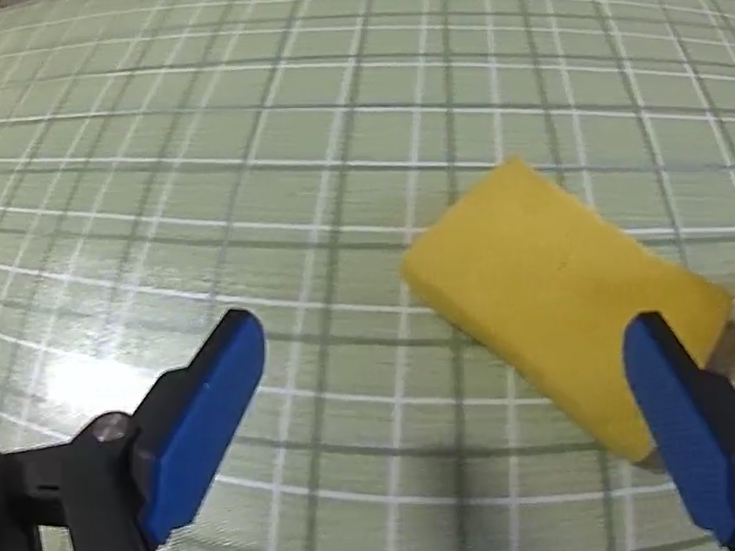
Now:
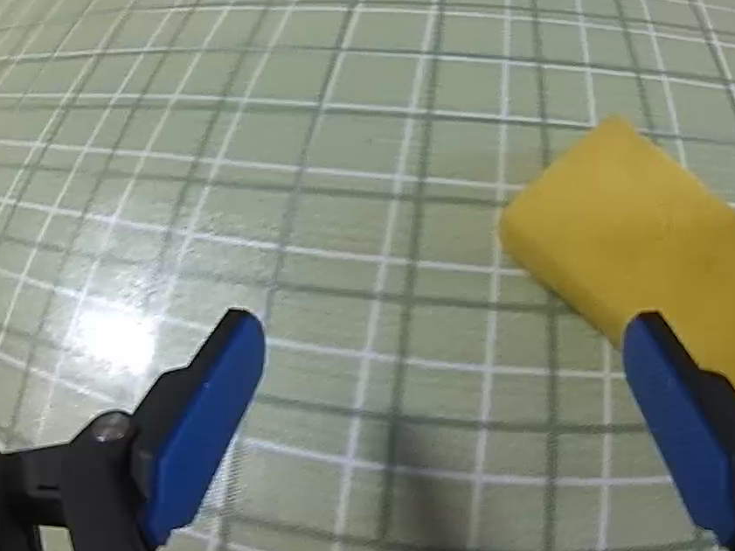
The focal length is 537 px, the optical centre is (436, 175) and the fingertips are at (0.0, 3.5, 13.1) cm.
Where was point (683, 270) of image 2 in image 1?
[576, 303]
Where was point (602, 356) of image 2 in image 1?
[506, 384]
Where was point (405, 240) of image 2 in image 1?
[321, 285]
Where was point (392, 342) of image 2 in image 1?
[312, 379]
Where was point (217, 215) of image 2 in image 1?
[156, 269]
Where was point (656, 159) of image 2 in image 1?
[553, 195]
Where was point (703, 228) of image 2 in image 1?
[601, 258]
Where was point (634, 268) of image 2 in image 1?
[533, 300]
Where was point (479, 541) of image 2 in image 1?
out of view
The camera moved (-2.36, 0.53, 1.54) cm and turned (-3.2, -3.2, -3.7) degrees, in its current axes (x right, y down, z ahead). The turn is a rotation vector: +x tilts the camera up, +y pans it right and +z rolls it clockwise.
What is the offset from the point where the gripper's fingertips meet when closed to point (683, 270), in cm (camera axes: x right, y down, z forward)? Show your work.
In image 1: (576, 303)
Lens distortion: too large to triangulate
Depth ~ 14.9 cm
Right of the camera ~ 7.5 cm
Down from the camera ~ 2.9 cm
Offset = (right, down, depth) - fingertips = (7.5, 2.9, 14.9) - (0.0, 3.5, 13.1) = (7.5, -0.6, 1.8) cm
Between the fingers? no
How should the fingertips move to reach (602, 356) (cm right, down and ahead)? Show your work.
In image 1: (506, 384)
Lens distortion: too large to triangulate
Depth ~ 15.9 cm
Right of the camera ~ 5.3 cm
Down from the camera ~ 5.8 cm
Offset = (right, down, depth) - fingertips = (5.3, 5.8, 15.9) - (0.0, 3.5, 13.1) = (5.3, 2.3, 2.8) cm
Between the fingers? no
